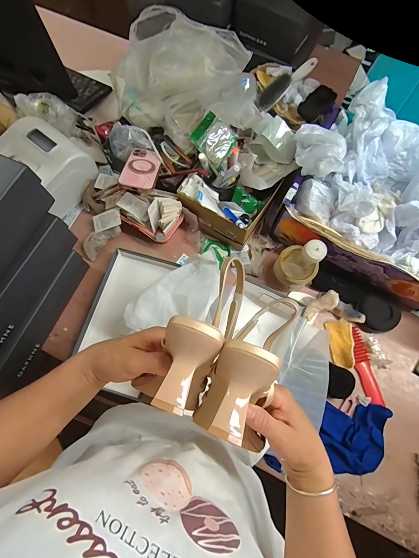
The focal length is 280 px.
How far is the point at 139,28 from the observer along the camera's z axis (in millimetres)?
654

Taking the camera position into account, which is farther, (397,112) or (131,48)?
(131,48)

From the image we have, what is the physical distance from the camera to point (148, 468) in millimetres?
277

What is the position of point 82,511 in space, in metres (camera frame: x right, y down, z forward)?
(-0.095, 0.173, 0.206)

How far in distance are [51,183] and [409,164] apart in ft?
2.472

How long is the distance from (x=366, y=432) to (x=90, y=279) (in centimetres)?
69.0

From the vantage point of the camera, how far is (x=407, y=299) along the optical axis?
62.4 centimetres

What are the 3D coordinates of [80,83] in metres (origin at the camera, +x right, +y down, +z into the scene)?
(-0.373, -0.563, 0.796)

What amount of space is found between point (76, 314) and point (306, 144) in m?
0.622

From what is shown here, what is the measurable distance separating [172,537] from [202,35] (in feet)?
2.620

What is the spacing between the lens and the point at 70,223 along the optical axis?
2.353 ft

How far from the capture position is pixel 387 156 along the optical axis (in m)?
0.565

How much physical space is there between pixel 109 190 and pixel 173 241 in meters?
0.200

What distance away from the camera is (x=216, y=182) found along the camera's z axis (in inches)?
23.89

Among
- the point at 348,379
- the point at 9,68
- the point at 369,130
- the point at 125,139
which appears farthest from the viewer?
the point at 9,68

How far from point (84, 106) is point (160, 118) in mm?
294

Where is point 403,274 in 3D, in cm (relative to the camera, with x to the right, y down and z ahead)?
(37.6, -0.9, 53.5)

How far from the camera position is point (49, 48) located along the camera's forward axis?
629mm

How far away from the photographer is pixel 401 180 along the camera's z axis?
1.894 ft

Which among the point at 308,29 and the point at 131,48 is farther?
the point at 308,29

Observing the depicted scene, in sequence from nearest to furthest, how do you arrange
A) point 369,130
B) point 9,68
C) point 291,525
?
point 291,525, point 369,130, point 9,68

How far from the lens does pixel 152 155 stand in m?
0.650
